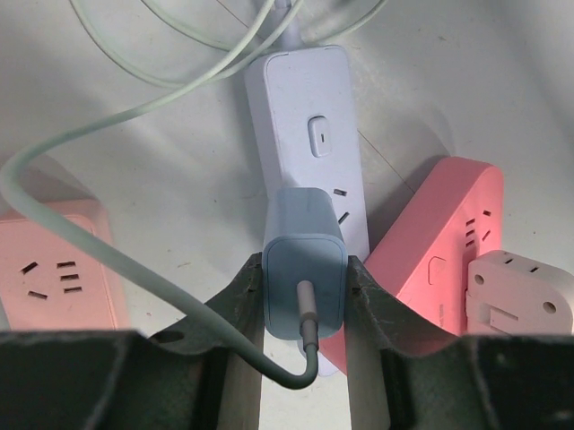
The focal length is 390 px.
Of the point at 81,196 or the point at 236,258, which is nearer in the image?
the point at 81,196

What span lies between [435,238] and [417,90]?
0.083 m

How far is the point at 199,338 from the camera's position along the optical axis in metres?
0.074

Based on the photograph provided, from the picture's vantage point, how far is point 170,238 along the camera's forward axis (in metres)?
0.211

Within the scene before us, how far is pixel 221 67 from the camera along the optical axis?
0.188 m

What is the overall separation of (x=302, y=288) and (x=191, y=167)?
0.103m

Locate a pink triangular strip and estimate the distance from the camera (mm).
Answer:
(450, 224), 192 mm

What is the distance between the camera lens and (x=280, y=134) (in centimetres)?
16.8

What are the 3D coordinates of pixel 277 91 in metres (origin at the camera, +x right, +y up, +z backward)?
(-0.004, 0.052, -0.162)

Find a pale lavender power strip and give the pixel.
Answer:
(311, 134)

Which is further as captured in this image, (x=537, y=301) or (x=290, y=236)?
(x=537, y=301)

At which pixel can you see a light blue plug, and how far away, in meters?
(305, 235), 0.127 meters

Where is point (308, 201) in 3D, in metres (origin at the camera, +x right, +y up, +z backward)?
(0.008, 0.005, -0.150)

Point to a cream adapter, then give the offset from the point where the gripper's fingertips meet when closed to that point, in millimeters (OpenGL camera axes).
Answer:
[526, 291], offset (105, -17, -25)

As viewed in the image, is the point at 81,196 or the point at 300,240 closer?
the point at 300,240

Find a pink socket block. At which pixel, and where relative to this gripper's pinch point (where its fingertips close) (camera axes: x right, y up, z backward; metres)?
(47, 269), offset (-0.115, -0.005, -0.028)

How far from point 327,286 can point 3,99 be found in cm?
16.3

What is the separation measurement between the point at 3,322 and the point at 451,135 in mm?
266

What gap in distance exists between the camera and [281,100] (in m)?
0.164

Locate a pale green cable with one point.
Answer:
(113, 257)

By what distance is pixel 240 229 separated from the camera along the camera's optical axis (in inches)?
8.54

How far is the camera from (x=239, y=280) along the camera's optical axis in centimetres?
11.6

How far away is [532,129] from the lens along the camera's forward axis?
0.231 meters
